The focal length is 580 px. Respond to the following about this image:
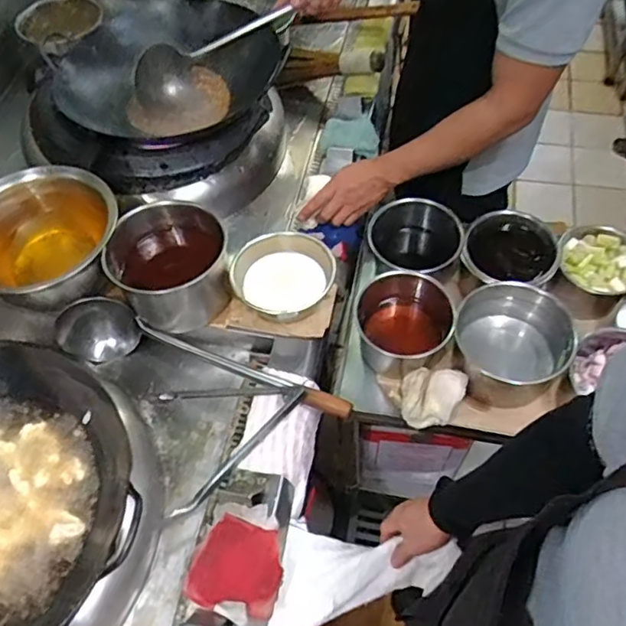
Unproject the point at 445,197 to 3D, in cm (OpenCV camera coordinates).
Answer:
(26.0, -22.6, 114.4)

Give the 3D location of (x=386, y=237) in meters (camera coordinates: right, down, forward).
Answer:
(0.139, -0.142, 1.097)

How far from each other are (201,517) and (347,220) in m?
0.560

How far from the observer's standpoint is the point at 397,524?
2.605 ft

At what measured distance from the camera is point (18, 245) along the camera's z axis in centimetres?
101.3

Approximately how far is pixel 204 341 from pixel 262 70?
0.554 metres

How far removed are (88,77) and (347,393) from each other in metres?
0.792

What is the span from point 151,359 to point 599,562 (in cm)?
82.6

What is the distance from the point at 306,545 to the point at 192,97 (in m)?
0.880

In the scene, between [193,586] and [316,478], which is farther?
[316,478]

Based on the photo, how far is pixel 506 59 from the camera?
819 millimetres

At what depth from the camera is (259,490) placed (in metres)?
0.816

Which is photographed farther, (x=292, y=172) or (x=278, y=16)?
(x=292, y=172)

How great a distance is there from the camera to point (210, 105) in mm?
1200

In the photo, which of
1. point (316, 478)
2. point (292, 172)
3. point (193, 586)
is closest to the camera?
point (193, 586)

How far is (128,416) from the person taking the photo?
0.936 m

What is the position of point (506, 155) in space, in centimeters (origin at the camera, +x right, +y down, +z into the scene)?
(35.0, -28.3, 105.1)

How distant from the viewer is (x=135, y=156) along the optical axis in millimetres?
1079

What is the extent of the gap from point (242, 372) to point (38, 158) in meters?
0.640

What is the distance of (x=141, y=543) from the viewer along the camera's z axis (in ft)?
2.799

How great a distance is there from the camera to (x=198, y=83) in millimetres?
1195

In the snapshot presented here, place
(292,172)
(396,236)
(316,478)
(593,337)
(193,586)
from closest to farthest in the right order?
(193,586), (593,337), (396,236), (292,172), (316,478)
